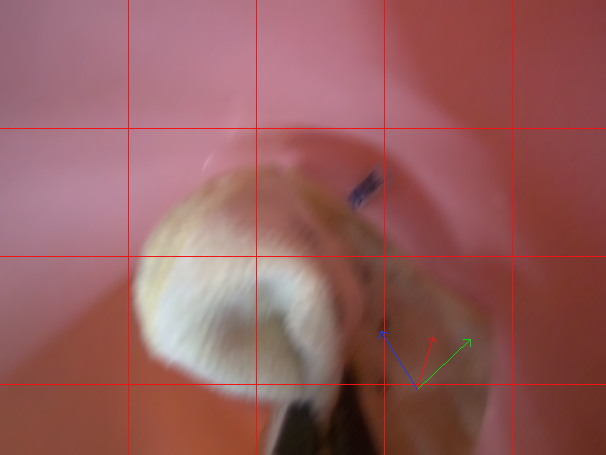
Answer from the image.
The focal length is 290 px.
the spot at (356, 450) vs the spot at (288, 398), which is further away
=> The spot at (288, 398)
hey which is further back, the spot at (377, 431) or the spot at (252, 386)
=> The spot at (377, 431)
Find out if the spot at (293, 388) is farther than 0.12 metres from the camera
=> Nope
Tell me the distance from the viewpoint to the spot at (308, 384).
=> 0.084 metres
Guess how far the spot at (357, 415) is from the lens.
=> 0.071 metres
